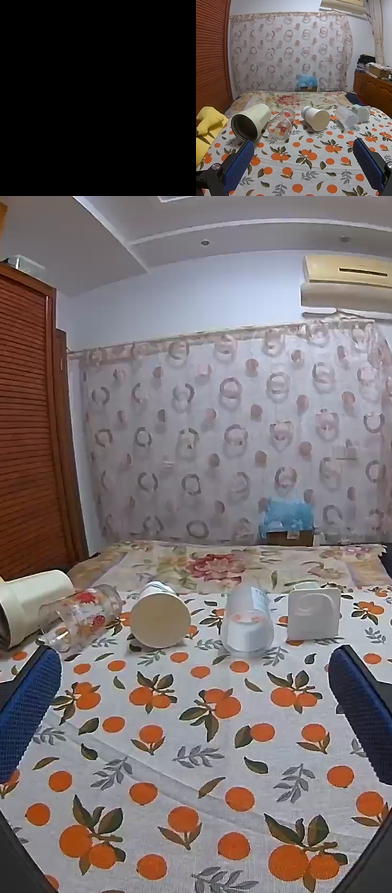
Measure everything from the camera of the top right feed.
To pick up the white paper cup at column 316, row 117, how wide is it across?
a) 2.4 inches b) 1.4 inches
-> a)
Tell me how far into the scene the frosted plastic cup at column 346, row 116 sits, measured from the camera.
a) 6.8 inches b) 14.9 inches
-> b)
Between the frosted plastic cup at column 346, row 116 and the yellow plush toy at column 204, row 129, what's the distance?
a) 11.1 inches b) 16.4 inches c) 24.2 inches
-> c)
Give the depth of the white square-based cup at column 362, row 112 relative to the camera.
a) 16.6 inches b) 8.2 inches
-> a)
What's the physical length of the white paper cup at column 316, row 117?
a) 2.0 inches b) 3.8 inches
-> b)
